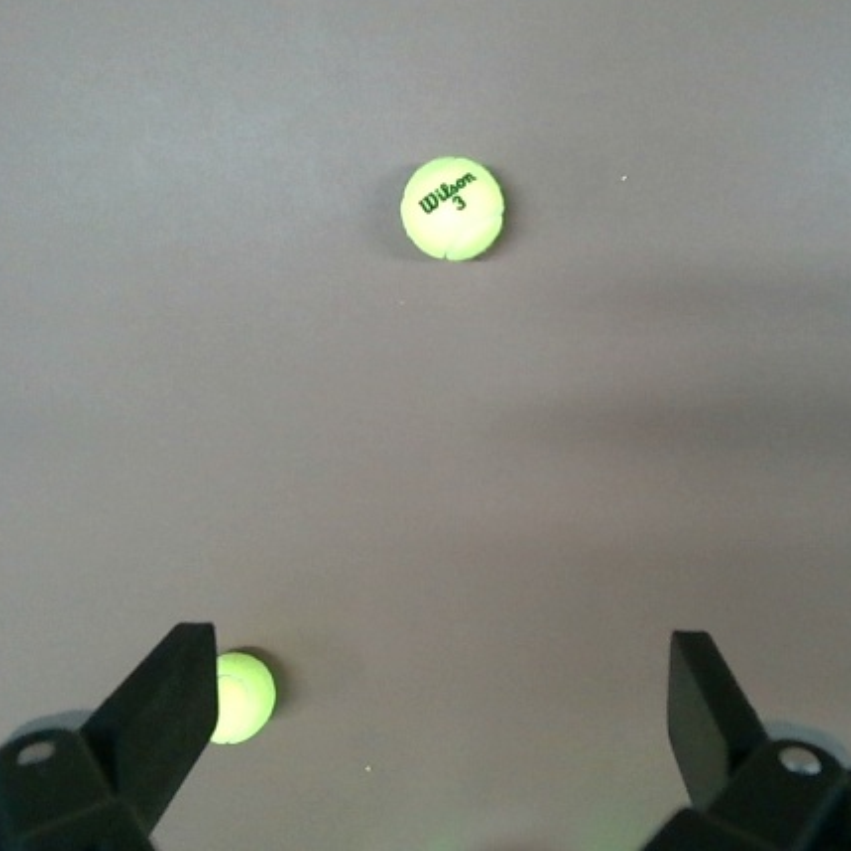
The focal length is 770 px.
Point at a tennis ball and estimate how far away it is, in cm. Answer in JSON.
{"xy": [453, 197], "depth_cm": 49.1}
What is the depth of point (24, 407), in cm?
59.0
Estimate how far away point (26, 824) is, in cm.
8.8
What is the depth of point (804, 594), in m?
0.615
